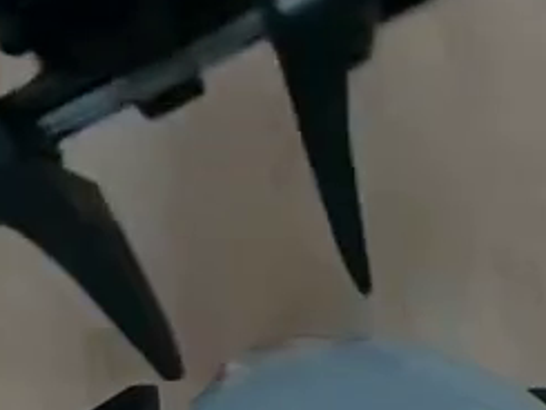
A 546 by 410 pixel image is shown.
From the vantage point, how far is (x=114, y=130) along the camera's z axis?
332 mm

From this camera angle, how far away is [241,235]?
0.306m

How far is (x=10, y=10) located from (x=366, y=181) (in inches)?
6.44

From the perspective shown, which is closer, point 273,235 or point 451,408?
point 451,408

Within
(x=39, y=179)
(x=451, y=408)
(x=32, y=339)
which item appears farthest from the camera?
(x=32, y=339)

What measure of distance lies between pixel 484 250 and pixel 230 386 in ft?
0.745

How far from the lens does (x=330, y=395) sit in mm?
74

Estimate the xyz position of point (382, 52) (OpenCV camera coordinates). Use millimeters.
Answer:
(48, -66, 329)

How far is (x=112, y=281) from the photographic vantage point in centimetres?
20.1

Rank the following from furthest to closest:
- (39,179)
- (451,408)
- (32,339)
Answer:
(32,339), (39,179), (451,408)

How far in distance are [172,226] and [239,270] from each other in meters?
0.036

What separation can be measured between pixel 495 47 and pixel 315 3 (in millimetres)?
158

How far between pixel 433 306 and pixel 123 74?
152mm

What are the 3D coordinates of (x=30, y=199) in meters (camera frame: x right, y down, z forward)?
(-0.064, -0.001, 0.193)

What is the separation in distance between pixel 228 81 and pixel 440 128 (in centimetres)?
9.6

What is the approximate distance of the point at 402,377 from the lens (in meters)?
0.077

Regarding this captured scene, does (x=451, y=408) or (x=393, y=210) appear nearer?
(x=451, y=408)

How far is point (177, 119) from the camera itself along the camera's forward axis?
33.0cm

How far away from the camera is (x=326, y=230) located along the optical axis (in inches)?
11.86

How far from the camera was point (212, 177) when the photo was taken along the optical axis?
1.041 ft

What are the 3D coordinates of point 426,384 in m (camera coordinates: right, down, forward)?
(0.016, 0.019, 0.076)

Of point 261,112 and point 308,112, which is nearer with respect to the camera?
point 308,112

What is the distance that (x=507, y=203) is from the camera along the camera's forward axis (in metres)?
0.295
